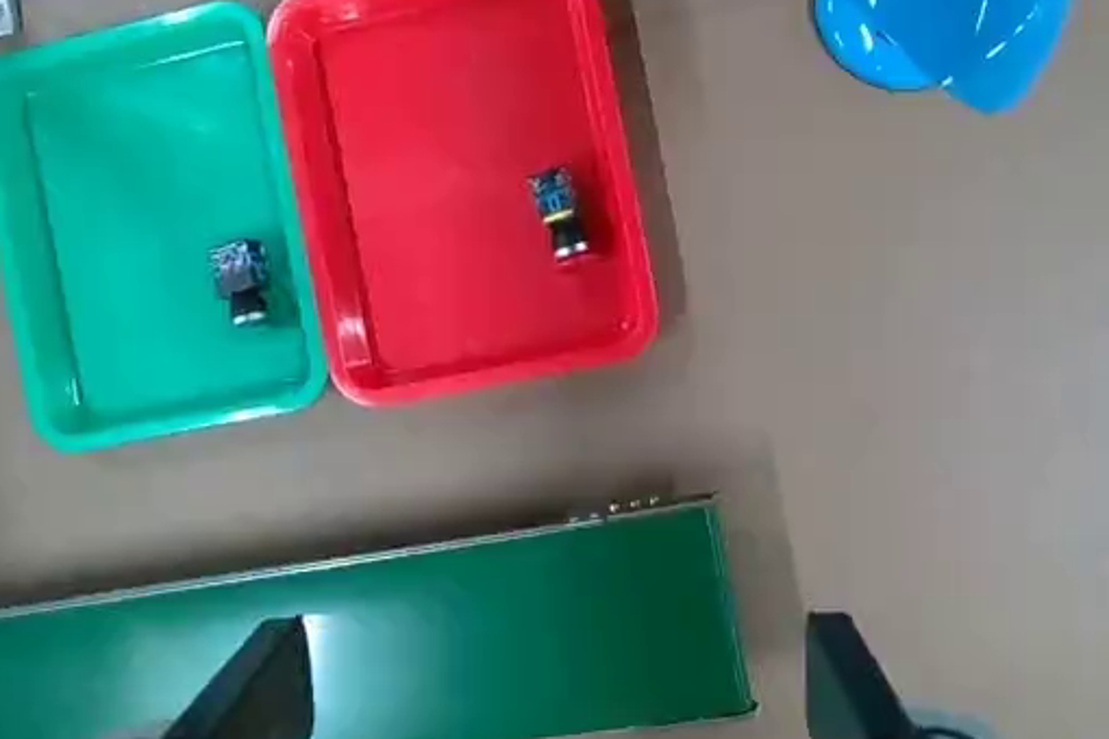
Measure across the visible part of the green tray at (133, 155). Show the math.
Actual span ≈ 33.1 cm
Edges: (108, 30), (185, 429)
Span in the image = sqrt((185 - 108)^2 + (429 - 30)^2) = 406 px
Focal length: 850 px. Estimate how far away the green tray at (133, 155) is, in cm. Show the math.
Depth = focal length * actual span / span in the image = 850 * 33.1 / 406 = 69.3 cm
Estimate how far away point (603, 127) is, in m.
0.634
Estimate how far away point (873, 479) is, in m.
0.652
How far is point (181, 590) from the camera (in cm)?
64.9
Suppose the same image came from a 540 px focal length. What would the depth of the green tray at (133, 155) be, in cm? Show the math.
Depth = focal length * actual span / span in the image = 540 * 33.1 / 406 = 44.0 cm
